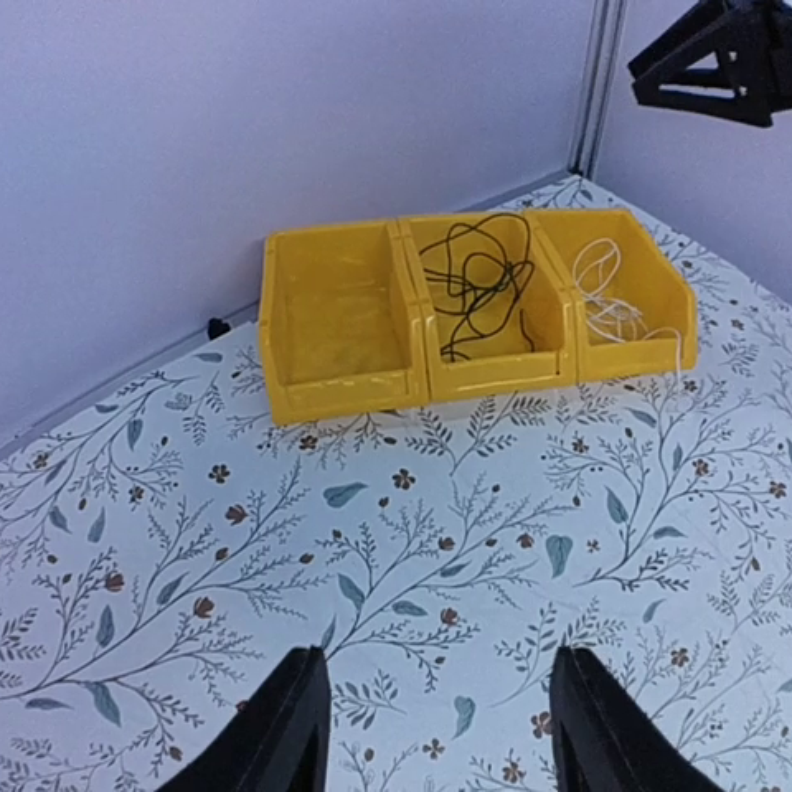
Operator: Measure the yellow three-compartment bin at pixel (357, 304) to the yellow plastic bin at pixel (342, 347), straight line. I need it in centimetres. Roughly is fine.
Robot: Close to 6 cm.
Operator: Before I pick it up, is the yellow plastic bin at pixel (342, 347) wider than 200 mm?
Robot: No.
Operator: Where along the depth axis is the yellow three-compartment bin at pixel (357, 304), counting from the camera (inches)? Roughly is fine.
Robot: 21 in, roughly.
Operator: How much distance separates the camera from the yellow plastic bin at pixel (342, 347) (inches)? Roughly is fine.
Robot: The yellow plastic bin at pixel (342, 347) sits about 19 in away.
